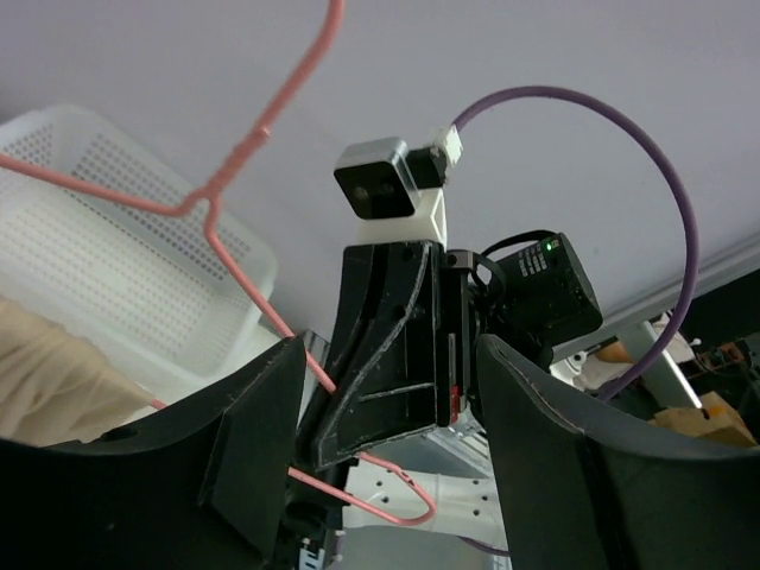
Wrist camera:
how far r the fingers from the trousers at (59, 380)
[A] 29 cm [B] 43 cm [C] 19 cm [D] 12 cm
C

